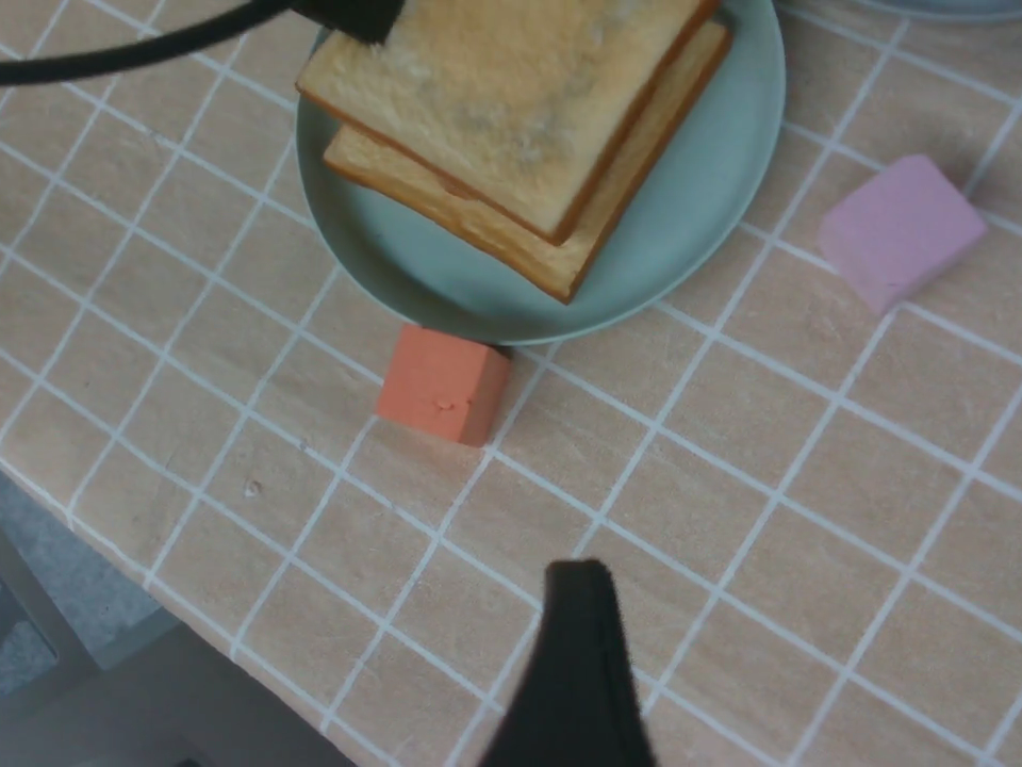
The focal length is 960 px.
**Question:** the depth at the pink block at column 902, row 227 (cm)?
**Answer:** 30.7 cm

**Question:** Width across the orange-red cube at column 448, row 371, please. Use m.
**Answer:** 0.043 m

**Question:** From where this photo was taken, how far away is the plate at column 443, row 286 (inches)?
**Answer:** 15.0 in

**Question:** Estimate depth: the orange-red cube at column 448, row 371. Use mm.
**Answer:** 341 mm

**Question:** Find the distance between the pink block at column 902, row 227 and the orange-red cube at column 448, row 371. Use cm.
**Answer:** 15.4 cm

